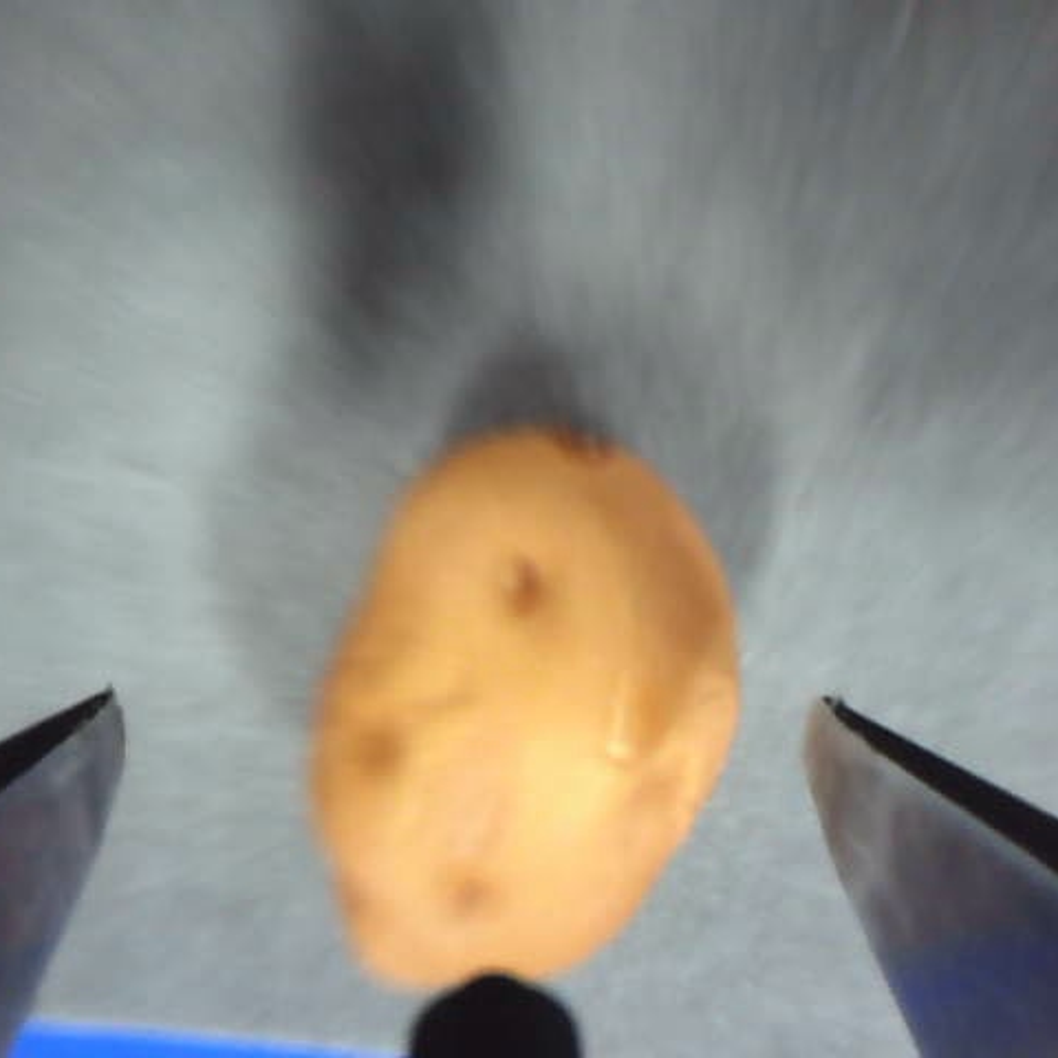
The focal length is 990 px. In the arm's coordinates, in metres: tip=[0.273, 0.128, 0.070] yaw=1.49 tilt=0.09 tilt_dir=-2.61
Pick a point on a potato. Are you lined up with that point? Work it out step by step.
Potato: pixel (523, 704)
Going straight down, the gripper lands at: (487, 667)
Offset right in the picture ≈ 0.005 m
Offset up in the picture ≈ -0.005 m
Picture right, in the arm's axes = (cos(yaw), sin(yaw)) = (cos(1.49), sin(1.49)) = (0.081, 0.997)
Picture up, in the arm's axes = (-sin(yaw), cos(yaw)) = (-0.997, 0.081)
Move = offset right × picture right + offset up × picture up = 0.005 × (0.081, 0.997) + (-0.005) × (-0.997, 0.081) = (0.005, 0.005) m
Goal = tip + move = (0.273, 0.128) + (0.005, 0.005) = (0.278, 0.133) m
Length of the move = √(0.005² + 0.005²) = 0.007 m
Lined up (within 0.02 m)? 0.007 < 0.02, so yes
